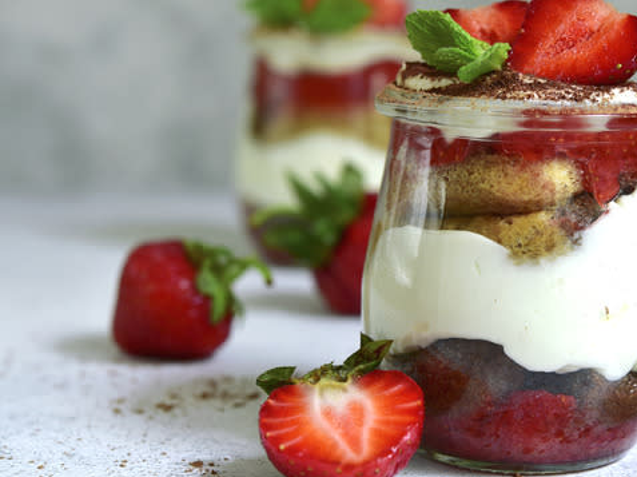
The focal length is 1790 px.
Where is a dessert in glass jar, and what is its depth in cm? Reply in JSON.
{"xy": [528, 234], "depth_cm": 41.9}
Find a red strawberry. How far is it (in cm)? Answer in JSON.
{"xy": [342, 422], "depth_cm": 40.9}
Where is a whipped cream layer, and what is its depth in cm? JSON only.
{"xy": [540, 297], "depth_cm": 42.0}
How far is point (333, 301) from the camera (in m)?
0.613
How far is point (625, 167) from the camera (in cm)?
42.9
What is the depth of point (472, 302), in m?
0.422
